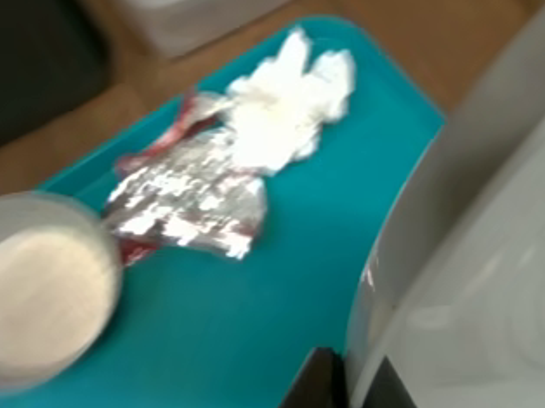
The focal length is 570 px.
width of the foil wrapper at column 186, row 202 in scene: 10.2 cm
the foil wrapper at column 186, row 202 range from camera: 40.1 cm
